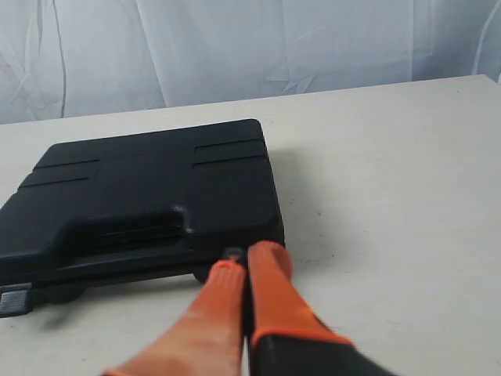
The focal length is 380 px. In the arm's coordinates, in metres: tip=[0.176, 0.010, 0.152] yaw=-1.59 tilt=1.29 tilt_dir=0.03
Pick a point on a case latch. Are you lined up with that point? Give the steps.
Case latch: pixel (16, 298)
Spot straight below the gripper: below the image
Error right in the image ≈ -0.218 m
Error up in the image ≈ 0.122 m
Image right, in the arm's axes = (cos(yaw), sin(yaw)) = (cos(-1.59), sin(-1.59)) = (-0.019, -1.000)
Image up, in the arm's axes = (-sin(yaw), cos(yaw)) = (1.000, -0.019)
Move = error right × image right + error up × image up = -0.218 × (-0.019, -1.000) + 0.122 × (1.000, -0.019) = (0.126, 0.216) m
Goal = tip + move = (0.176, 0.010) + (0.126, 0.216) = (0.302, 0.226) m
Length of the move = √(0.126² + 0.216²) = 0.250 m
Lined up (within 0.02 m)? 0.250 ≥ 0.02, so no
